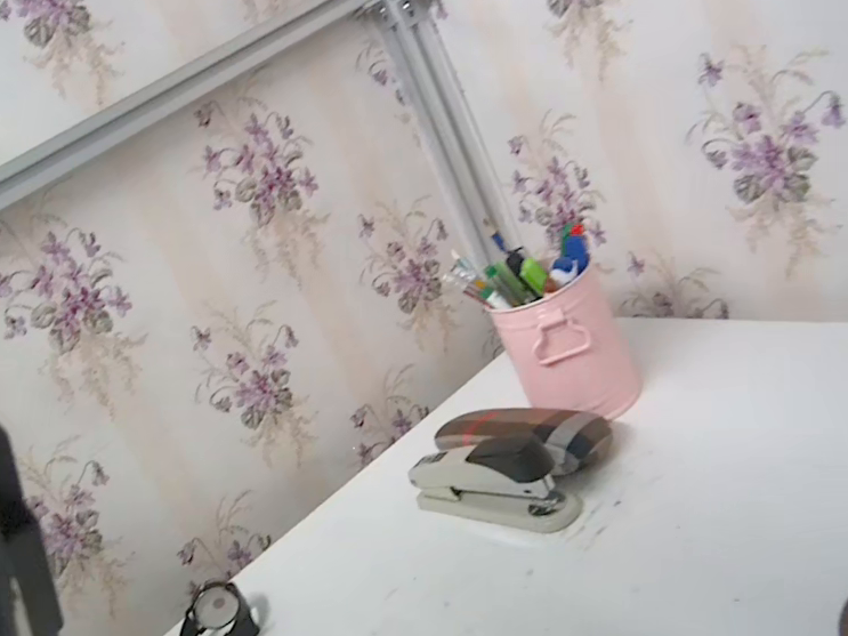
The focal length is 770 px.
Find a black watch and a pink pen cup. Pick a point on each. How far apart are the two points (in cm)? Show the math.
Black watch: pixel (221, 627), depth ≈ 61.9 cm
Pink pen cup: pixel (564, 341), depth ≈ 60.2 cm
Difference in the image plane ≈ 34.4 cm
Depth difference = 61.9 - 60.2 = 1.7 cm
Distance = √(difference in the image plane² + depth difference²) = √(34.4² + 1.7²) = 34.4 cm
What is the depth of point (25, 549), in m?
0.16
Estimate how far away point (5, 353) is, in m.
0.69
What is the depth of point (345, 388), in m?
0.84
